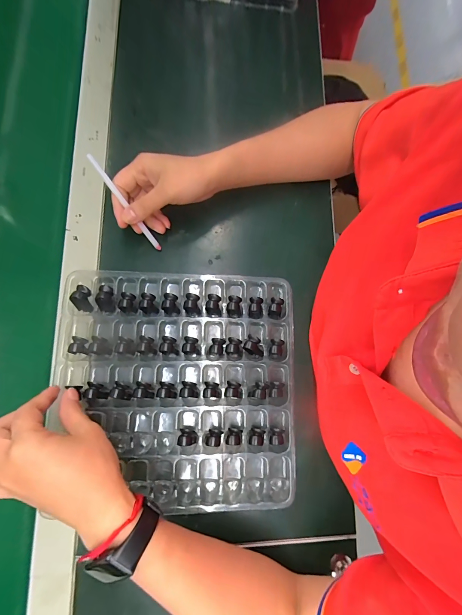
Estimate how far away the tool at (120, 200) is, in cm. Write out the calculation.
Opposite edges: (87, 154), (160, 251)
Physical size across the line of sight: about 13.9 cm
Size in the image = sqrt((160 - 87)^2 + (251 - 154)^2) = 121 px
Focal length: about 290 px
Depth = focal length * physical size / size in the image = 290 * 13.9 / 121 = 33.3 cm
